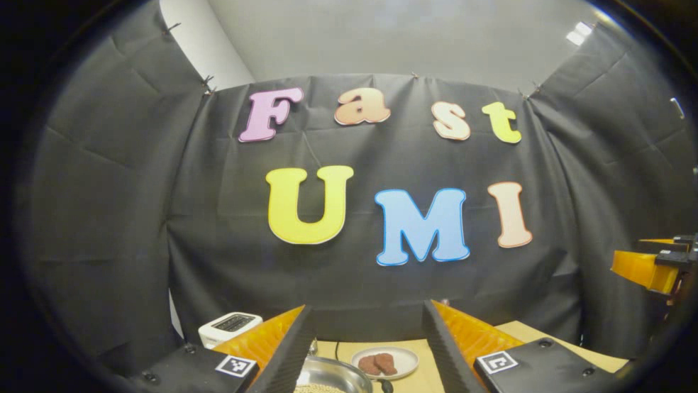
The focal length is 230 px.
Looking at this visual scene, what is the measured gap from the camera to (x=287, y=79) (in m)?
1.30

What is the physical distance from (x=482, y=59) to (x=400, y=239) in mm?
2951

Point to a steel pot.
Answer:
(324, 387)

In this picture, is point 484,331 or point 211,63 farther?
point 211,63

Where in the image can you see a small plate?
(384,361)

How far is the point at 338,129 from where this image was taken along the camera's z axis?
41.48 inches

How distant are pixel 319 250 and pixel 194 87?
155.7 centimetres

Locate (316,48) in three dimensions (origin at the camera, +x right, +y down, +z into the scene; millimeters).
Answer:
(-479, -2268, 2426)

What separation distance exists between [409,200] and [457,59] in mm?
2686

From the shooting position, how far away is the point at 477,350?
6.8cm

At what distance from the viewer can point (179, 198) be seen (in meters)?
0.90

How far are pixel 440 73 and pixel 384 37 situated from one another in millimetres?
945

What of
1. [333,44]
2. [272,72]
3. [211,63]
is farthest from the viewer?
[272,72]

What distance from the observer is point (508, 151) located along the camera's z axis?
0.97 m

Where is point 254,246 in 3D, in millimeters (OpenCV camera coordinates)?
(-387, 225, 844)

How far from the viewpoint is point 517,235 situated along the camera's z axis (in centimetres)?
79.4

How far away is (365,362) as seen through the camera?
0.54 metres

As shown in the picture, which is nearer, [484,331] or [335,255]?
[484,331]

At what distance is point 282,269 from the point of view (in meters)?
0.82
